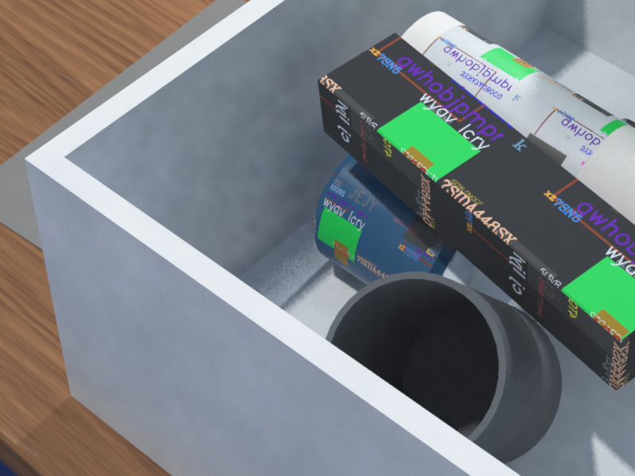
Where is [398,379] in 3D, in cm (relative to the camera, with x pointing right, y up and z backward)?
(3.9, -6.9, -74.6)

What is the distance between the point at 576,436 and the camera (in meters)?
0.759

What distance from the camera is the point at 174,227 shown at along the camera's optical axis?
75.0 centimetres

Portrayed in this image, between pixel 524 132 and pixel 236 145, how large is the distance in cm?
14.0

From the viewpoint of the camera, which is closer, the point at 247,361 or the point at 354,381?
the point at 354,381

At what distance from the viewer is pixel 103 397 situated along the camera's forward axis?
74.9 centimetres

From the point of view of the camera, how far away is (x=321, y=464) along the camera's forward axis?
62.6 centimetres

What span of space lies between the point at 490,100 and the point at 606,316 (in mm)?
160

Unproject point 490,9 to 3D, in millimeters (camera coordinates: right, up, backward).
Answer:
(101, 133, -896)

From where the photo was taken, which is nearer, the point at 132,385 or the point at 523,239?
the point at 523,239

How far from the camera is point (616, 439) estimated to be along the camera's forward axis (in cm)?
75.8

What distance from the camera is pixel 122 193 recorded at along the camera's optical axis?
0.701 metres

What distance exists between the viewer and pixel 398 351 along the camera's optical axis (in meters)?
0.740

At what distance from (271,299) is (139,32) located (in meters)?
0.236

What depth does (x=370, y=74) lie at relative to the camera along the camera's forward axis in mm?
725

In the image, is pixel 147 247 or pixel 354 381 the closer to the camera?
pixel 354 381

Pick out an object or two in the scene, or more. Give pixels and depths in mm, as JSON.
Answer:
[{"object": "box", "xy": [492, 198], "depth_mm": 671}]

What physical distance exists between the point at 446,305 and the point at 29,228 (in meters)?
0.254
